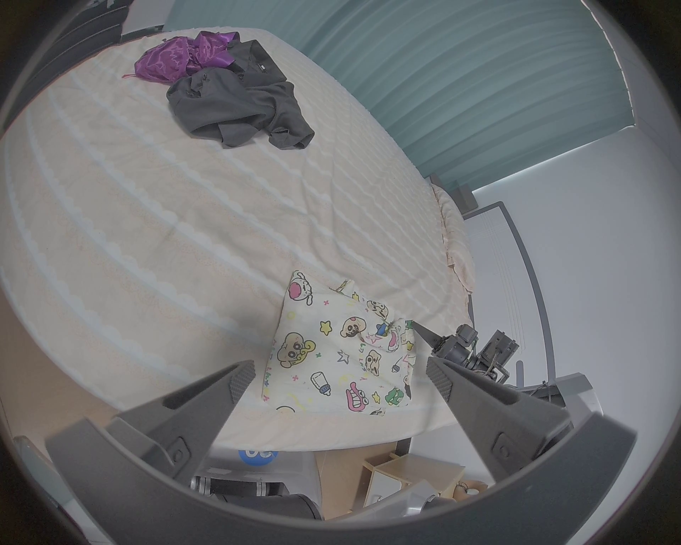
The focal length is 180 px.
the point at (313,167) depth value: 15 inches
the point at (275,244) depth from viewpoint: 11 inches
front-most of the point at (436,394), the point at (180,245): the point at (180,245)
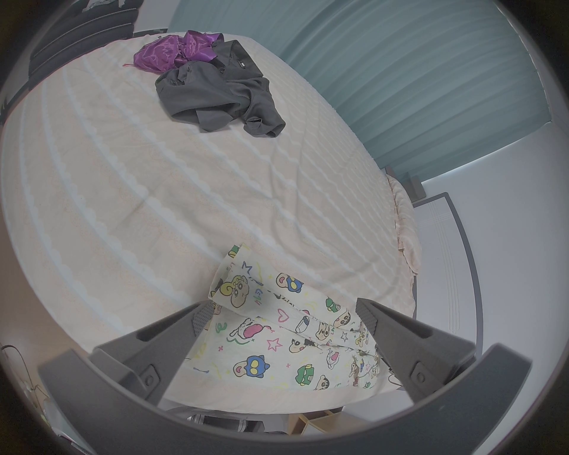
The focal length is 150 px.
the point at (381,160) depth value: 53 inches
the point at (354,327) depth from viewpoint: 13 inches
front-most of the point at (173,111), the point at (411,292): the point at (173,111)
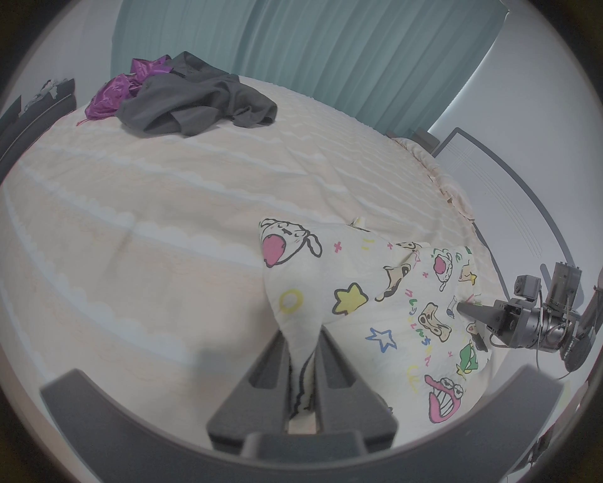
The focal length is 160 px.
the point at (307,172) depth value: 9 inches
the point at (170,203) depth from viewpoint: 5 inches
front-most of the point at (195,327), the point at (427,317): the point at (195,327)
